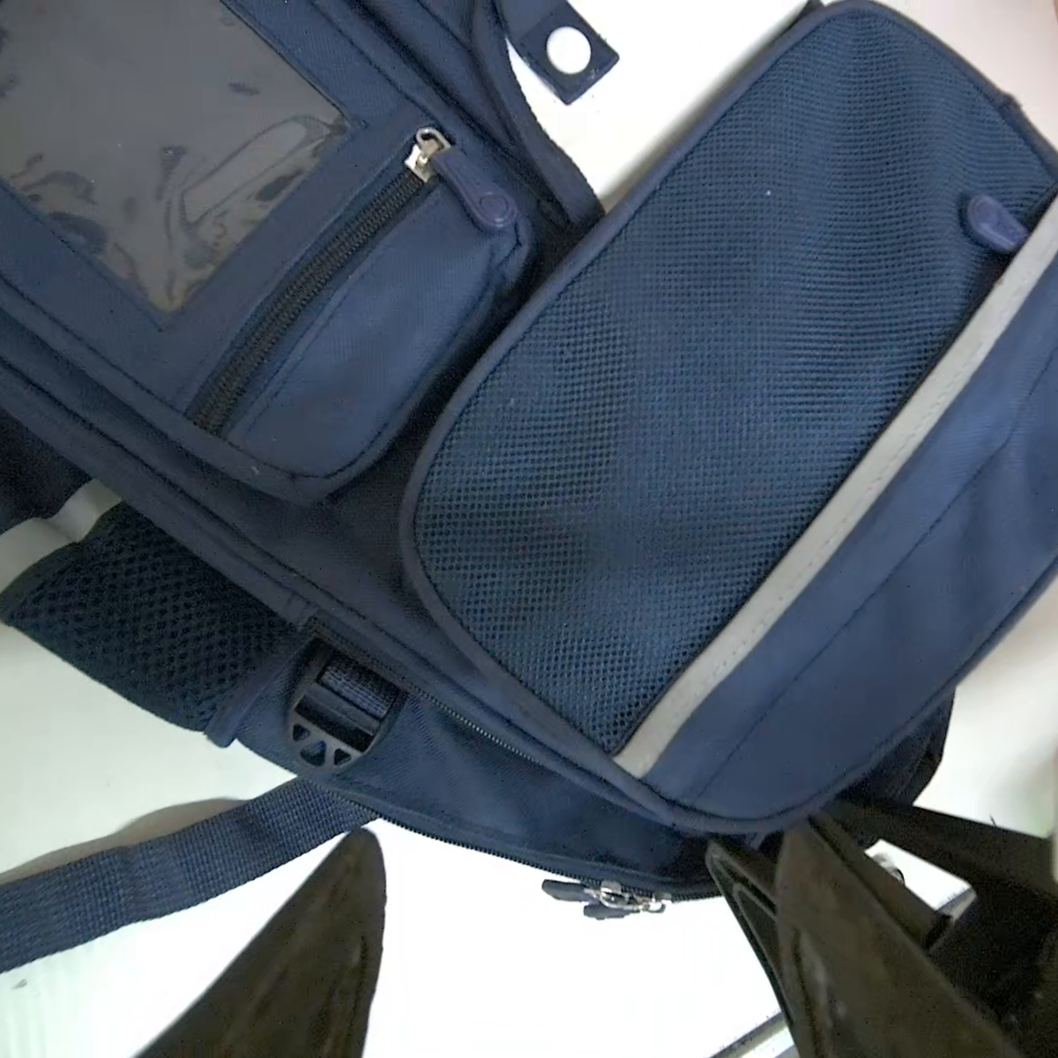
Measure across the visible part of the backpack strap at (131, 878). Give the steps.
Physical size ~ 2.4 cm
Opposite edges: (120, 847), (146, 920)
Apparent size = sqrt((146 - 120)**2 + (920 - 847)**2) = 77 px
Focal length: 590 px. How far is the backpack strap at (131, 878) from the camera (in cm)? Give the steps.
Distance = focal length * physical size / apparent size = 590 * 2.4 / 77 = 18.4 cm
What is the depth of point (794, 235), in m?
0.177
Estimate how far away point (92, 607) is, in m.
0.167
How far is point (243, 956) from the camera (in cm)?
6.8
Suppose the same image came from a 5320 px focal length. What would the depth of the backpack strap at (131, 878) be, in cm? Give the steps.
Distance = focal length * physical size / apparent size = 5320 * 2.4 / 77 = 165.8 cm
